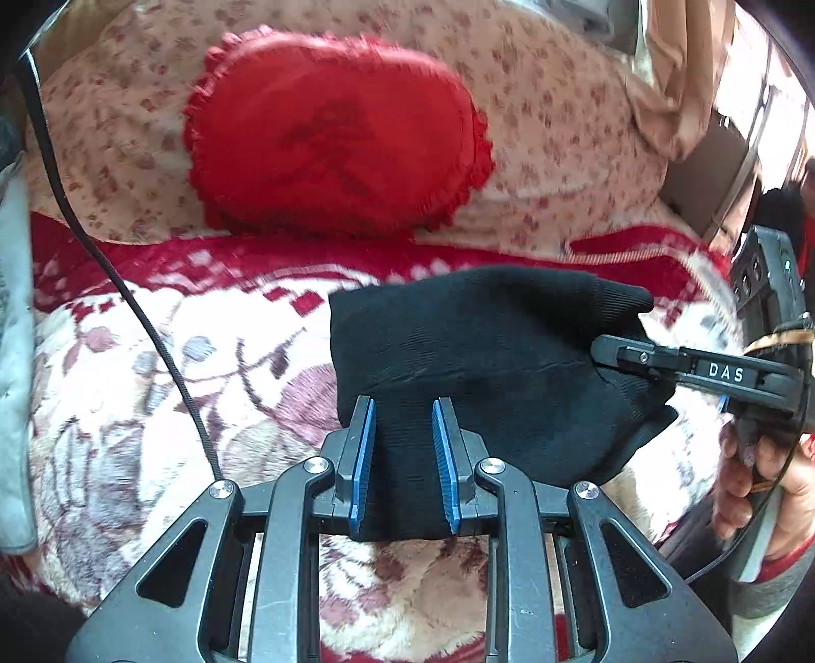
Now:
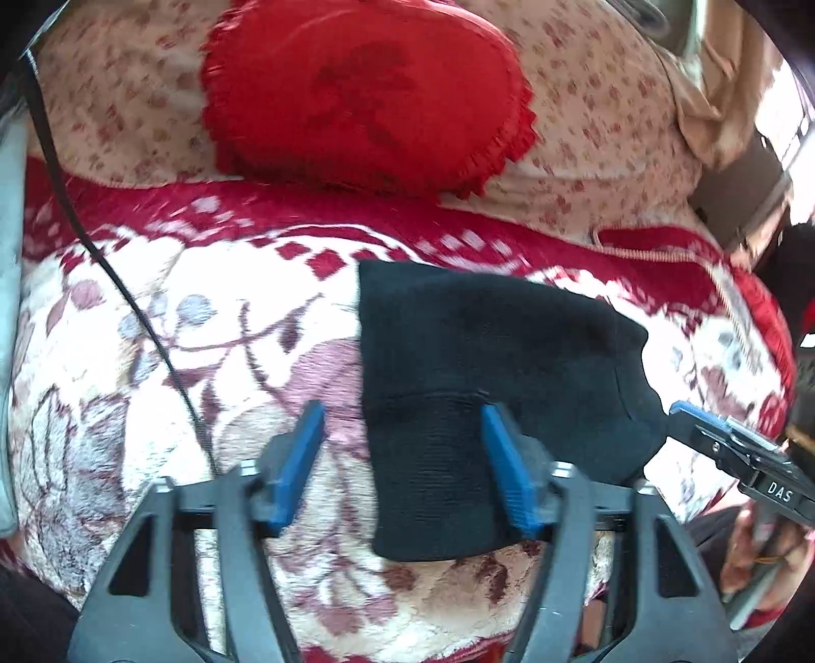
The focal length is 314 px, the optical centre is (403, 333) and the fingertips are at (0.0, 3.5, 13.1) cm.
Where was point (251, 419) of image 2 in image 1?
[250, 435]
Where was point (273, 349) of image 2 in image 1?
[266, 376]
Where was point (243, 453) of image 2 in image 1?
[244, 462]
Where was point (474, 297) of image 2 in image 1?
[432, 301]
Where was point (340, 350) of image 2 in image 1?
[322, 374]
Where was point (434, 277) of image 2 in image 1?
[394, 292]
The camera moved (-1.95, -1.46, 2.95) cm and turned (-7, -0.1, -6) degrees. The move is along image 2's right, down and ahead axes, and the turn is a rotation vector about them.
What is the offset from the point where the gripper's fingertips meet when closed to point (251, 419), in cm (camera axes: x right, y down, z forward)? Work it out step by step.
Same point in image 1: (250, 435)
Lens distortion: significant, but it mostly cancels in the depth
Without the rotation = (250, 435) rotated by (7, 0.1, 6) degrees = (247, 378)
Disparity in y = 378 − 419 = -41 px
Pixels from centre = 378 − 333 = 45 px
Depth = (focal length × move down − pixels from centre × move ahead) ÷ disparity = (314 × (-1.46) − 45 × 2.95) ÷ (-41) = (-458.44 − 132.75) ÷ (-41) = -591.19 ÷ (-41) = 14.4 cm
Right of the camera ≈ -7.8 cm
Down from the camera ≈ 4.4 cm
From the fingertips = (right, down, depth) − fingertips = (-7.8, 4.4, 14.4) − (0.0, 3.5, 13.1) = (-7.8, 0.9, 1.3) cm
Between the fingers? no
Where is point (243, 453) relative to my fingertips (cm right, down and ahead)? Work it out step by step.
Same point in image 1: (244, 462)
Lens distortion: significant, but it mostly cancels in the depth
Without the rotation = (244, 462) rotated by (7, 0.1, 6) degrees = (241, 403)
Disparity in y = 403 − 453 = -50 px
Pixels from centre = 403 − 333 = 70 px
Depth = (focal length × move down − pixels from centre × move ahead) ÷ disparity = (314 × (-1.46) − 70 × 2.95) ÷ (-50) = (-458.44 − 206.5) ÷ (-50) = -664.94 ÷ (-50) = 13.3 cm
Right of the camera ≈ -7.9 cm
Down from the camera ≈ 5.9 cm
From the fingertips = (right, down, depth) − fingertips = (-7.9, 5.9, 13.3) − (0.0, 3.5, 13.1) = (-7.9, 2.4, 0.2) cm
Between the fingers? no
